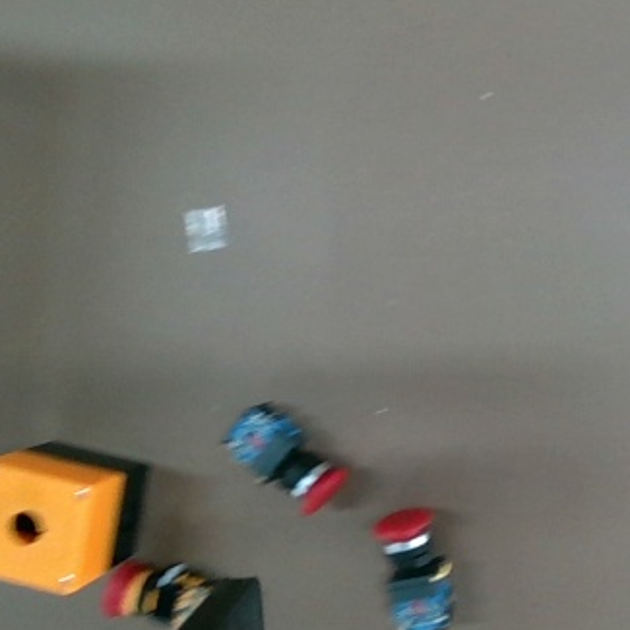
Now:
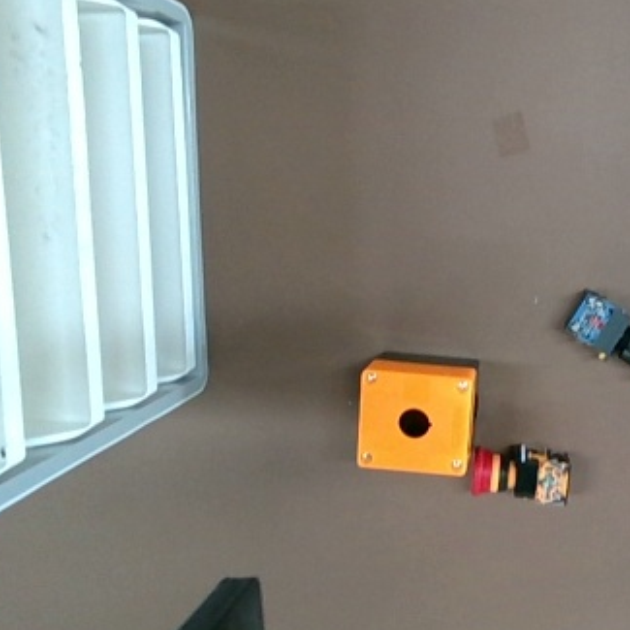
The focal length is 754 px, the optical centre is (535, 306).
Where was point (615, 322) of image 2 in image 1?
[276, 445]
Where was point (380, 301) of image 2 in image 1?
[56, 386]
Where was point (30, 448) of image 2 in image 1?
out of view
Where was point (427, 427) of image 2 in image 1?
[37, 535]
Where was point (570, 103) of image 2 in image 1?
[269, 203]
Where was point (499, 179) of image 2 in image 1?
[188, 273]
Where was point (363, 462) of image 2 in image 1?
out of view
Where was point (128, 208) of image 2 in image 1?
out of view
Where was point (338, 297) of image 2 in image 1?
[14, 376]
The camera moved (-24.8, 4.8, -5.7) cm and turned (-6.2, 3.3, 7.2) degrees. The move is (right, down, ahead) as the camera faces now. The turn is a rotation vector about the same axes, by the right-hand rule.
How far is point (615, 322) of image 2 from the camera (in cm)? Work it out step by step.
Same point in image 1: (276, 445)
Lens distortion: small
With the camera's turn undone = (276, 445) rotated by (6.2, -3.3, -7.2) degrees = (246, 398)
Disparity in x = 246 - 615 = -369 px
Pixels from centre = 246 - 535 = -289 px
Depth = (focal length × move right - pixels from centre × move ahead) / disparity = (754 × (-24.8) - (-289) × (-5.7)) / (-369) = (-18699.2 - 1647.3) / (-369) = -20346.5 / (-369) = 55.1 cm
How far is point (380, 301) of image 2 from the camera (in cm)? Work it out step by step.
Same point in image 1: (56, 386)
Lens distortion: small
With the camera's turn undone = (56, 386) rotated by (6.2, -3.3, -7.2) degrees = (7, 370)
Disparity in x = 7 - 380 = -373 px
Pixels from centre = 7 - 535 = -528 px
Depth = (focal length × move right - pixels from centre × move ahead) / disparity = (754 × (-24.8) - (-528) × (-5.7)) / (-373) = (-18699.2 - 3009.6) / (-373) = -21708.8 / (-373) = 58.2 cm
